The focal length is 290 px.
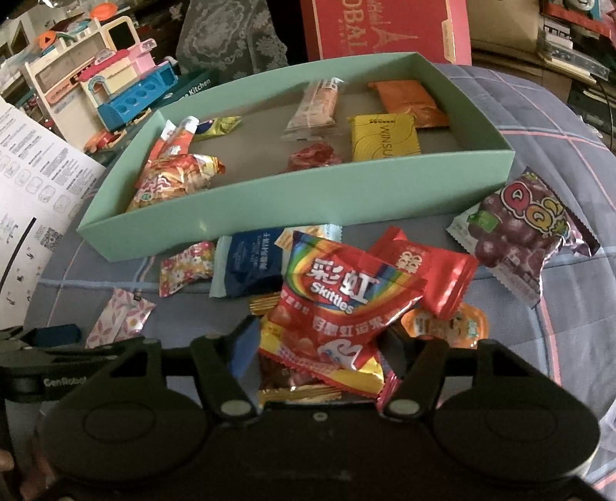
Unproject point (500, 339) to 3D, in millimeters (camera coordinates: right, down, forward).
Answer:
(111, 52, 144)

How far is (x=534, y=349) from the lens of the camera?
134mm

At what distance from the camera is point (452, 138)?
0.25 m

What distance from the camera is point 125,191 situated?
277 mm

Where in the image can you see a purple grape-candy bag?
[523,231]

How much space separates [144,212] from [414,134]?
0.769ft

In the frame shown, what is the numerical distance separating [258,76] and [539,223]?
1.166 ft

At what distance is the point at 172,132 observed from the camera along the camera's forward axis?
1.070ft

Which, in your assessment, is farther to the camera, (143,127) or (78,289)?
(143,127)

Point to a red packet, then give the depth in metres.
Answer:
(431, 270), 0.162 metres

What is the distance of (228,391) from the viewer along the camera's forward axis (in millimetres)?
60

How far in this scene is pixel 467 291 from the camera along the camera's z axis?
167 mm

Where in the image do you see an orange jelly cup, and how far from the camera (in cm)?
(446, 323), 14.5 cm

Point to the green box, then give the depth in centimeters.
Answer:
(308, 197), 19.1 centimeters

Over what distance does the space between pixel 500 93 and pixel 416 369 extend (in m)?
0.43

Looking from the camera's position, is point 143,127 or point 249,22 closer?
point 143,127

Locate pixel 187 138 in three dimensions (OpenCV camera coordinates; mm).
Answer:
(-166, -147, 313)

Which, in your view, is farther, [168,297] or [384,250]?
[168,297]

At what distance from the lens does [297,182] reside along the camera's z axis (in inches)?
7.08

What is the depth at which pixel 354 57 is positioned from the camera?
11.83 inches

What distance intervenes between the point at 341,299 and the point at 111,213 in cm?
27.2
